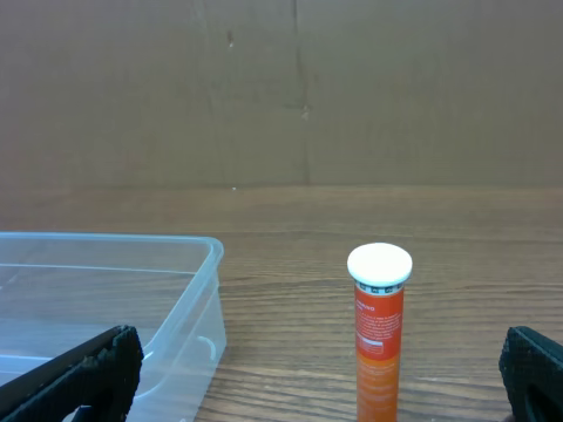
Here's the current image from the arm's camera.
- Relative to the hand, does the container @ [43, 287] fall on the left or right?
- left
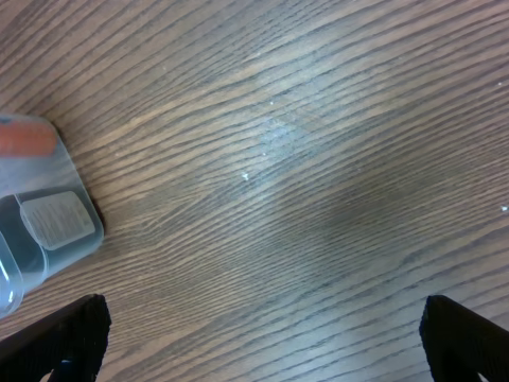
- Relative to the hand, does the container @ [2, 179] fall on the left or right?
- left
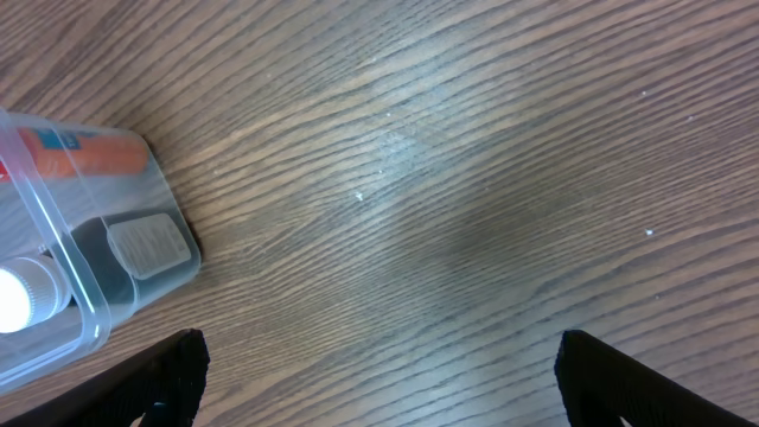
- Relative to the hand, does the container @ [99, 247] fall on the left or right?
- left
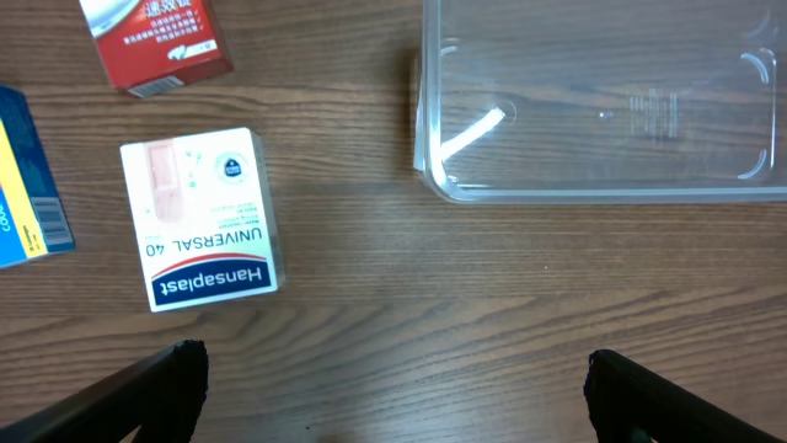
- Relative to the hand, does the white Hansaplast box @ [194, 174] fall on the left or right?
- left
